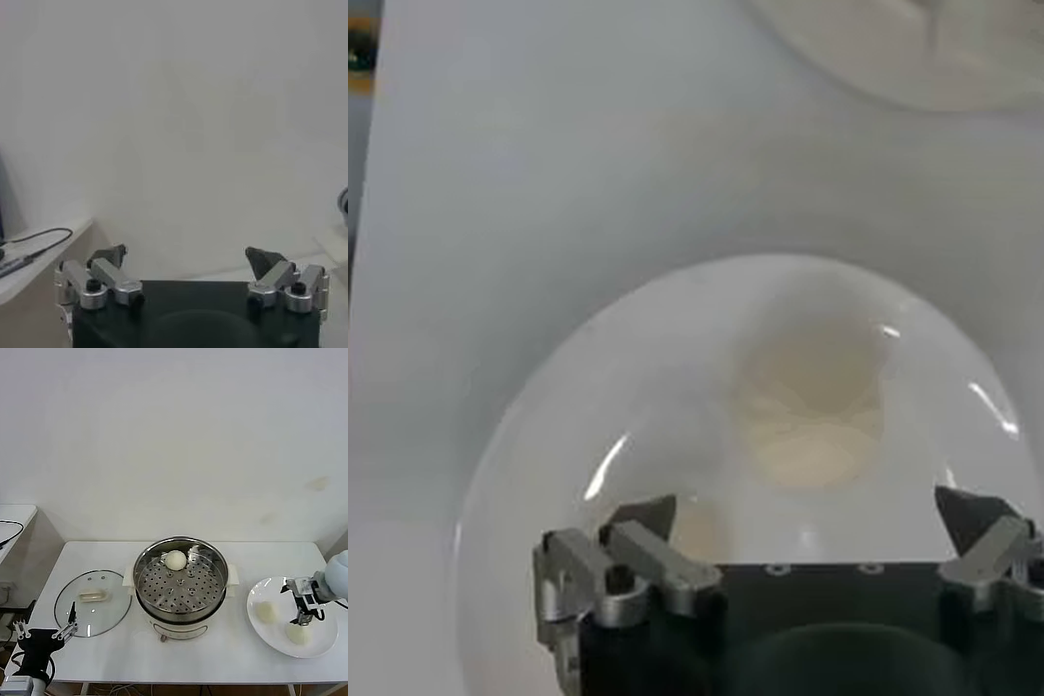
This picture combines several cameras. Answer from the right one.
What's the depth of the baozi at (x=811, y=414) in this frame in cm? Leave out the unit. Answer: 34.4
Next, the distance between the spot at pixel (x=547, y=501) and the baozi at (x=811, y=414). Measure in cm. Leave out the unit. Answer: 14.0
Need depth of the spot at pixel (x=388, y=371) from the camera. Measure in cm. Leave out the unit. Answer: 32.1
What's the distance from my viewpoint to the spot at pixel (x=621, y=202) in cm? Leave out the unit. Answer: 33.8
The spot at pixel (x=621, y=202) and the spot at pixel (x=482, y=33): distance in cm? Leave out the unit. Answer: 10.2
How far does the spot at pixel (x=575, y=194) sit from the spot at pixel (x=388, y=371) in cm? Leave out the unit. Answer: 12.2
Report the depth value at the spot at pixel (x=575, y=194). Measure in cm. Leave out the unit. Answer: 33.5
